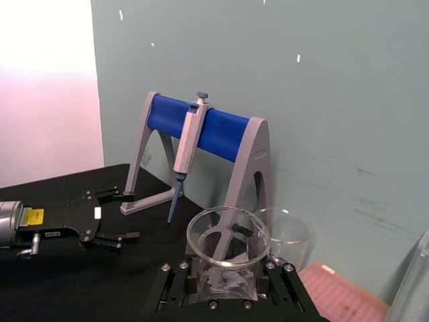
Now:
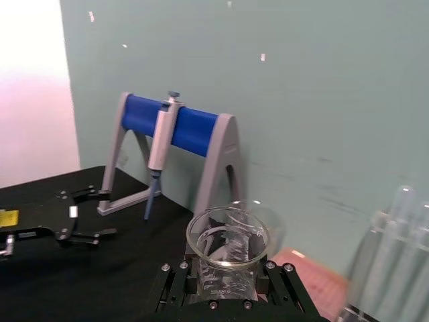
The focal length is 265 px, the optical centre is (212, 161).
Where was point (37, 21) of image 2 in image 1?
[69, 20]
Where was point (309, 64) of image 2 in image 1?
[350, 67]
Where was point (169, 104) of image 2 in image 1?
[198, 106]
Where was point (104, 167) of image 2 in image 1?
[128, 166]
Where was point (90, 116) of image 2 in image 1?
[115, 114]
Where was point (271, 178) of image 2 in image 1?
[301, 187]
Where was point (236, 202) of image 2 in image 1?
[262, 210]
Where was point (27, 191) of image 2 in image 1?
[53, 187]
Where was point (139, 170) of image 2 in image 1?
[162, 170]
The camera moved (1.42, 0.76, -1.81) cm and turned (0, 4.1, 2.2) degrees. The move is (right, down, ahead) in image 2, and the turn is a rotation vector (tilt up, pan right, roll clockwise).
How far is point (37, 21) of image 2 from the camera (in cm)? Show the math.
Match in image 1: (69, 20)
Lens distortion: small
With the camera's turn undone = (69, 20) rotated by (0, -4.1, -2.2) degrees = (38, 20)
Parallax in x = 38 - 37 = 1 px, too small to triangulate
Depth by eye ~ 85.6 cm
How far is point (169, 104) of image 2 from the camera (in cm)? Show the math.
Match in image 1: (198, 106)
Lens distortion: small
With the camera's turn undone = (198, 106) rotated by (0, -4.1, -2.2) degrees = (177, 107)
Parallax in x = 177 - 169 = 8 px, too small to triangulate
Depth by eye ~ 43.6 cm
